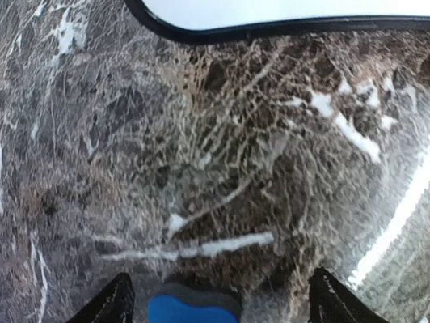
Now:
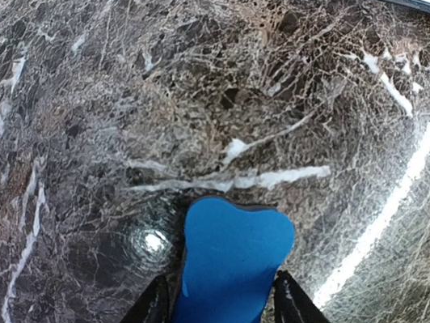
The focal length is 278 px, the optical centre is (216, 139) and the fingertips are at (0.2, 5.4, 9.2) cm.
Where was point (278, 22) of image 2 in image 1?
[203, 78]
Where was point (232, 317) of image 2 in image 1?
out of view
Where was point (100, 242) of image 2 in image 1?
[90, 296]
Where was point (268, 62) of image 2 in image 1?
[196, 131]
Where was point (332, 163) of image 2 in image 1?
[275, 229]
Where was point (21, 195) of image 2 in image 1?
[28, 260]
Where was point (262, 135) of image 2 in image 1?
[198, 210]
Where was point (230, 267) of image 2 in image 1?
out of view
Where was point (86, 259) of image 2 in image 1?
[83, 307]
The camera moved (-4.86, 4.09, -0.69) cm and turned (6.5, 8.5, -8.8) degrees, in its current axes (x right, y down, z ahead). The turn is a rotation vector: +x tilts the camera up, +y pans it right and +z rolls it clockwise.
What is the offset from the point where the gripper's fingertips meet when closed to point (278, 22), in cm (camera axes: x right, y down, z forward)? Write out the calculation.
Match in image 1: (203, 78)
Lens distortion: significant, but it mostly cancels in the depth
With the camera's turn undone = (203, 78) rotated by (-6.5, -8.5, 8.8) degrees = (169, 105)
Disparity in x = 169 - 278 = -109 px
Pixels from centre = 169 - 216 = -47 px
Depth = (focal length × move right - pixels from centre × move ahead) / disparity = (278 × (-4.86) - (-47) × (-0.69)) / (-109) = (-1351.08 - 32.43) / (-109) = -1383.51 / (-109) = 12.7 cm
Right of the camera ≈ 3.1 cm
Down from the camera ≈ -5.8 cm
From the fingertips = (right, down, depth) - fingertips = (3.1, -5.8, 12.7) - (0.2, 5.4, 9.2) = (2.9, -11.2, 3.5) cm
Is that point where the fingertips would close? no
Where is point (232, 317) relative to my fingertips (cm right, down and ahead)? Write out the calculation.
Match in image 1: out of view, so can't triangulate
Depth by eye ≈ 8.1 cm
Right of the camera ≈ 0.6 cm
Down from the camera ≈ 6.1 cm
From the fingertips = (right, down, depth) - fingertips = (0.6, 6.1, 8.1) - (0.2, 5.4, 9.2) = (0.4, 0.7, -1.1) cm
Is that point where the fingertips would close? yes
